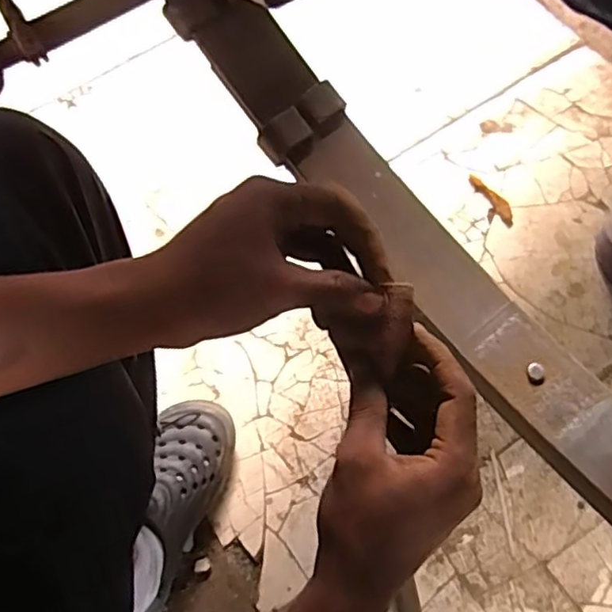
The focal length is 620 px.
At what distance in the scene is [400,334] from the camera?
0.34 metres

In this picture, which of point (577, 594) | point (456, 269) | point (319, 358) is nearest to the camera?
point (456, 269)

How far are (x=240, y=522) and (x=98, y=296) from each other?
43.8cm

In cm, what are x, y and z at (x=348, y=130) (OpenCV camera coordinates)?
(3.6, -14.0, 50.7)

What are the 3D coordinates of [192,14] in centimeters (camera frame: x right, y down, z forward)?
(-8.2, -21.5, 48.9)

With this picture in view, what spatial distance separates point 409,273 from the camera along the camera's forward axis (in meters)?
0.49

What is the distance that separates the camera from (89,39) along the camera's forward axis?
0.96m

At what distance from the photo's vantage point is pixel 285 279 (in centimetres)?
32.0

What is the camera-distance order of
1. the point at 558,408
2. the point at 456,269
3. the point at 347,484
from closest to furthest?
the point at 347,484 → the point at 558,408 → the point at 456,269

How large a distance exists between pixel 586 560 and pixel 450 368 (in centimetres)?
40.7

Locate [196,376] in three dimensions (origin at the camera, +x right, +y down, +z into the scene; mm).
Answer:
(-129, 86, 762)

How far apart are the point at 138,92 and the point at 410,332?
814 mm

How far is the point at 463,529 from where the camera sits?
2.091ft

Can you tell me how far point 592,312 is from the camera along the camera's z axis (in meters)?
0.71

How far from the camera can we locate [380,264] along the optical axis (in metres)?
0.34

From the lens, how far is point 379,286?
33.9cm

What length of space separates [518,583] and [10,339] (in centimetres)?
53.0

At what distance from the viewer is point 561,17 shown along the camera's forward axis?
3.097 feet

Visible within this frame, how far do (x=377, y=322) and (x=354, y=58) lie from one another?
3.009ft

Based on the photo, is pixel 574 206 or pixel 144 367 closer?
pixel 144 367

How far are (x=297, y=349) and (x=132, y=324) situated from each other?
0.45 metres

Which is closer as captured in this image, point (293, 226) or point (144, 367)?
point (293, 226)

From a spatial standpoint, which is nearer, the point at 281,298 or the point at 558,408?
the point at 281,298
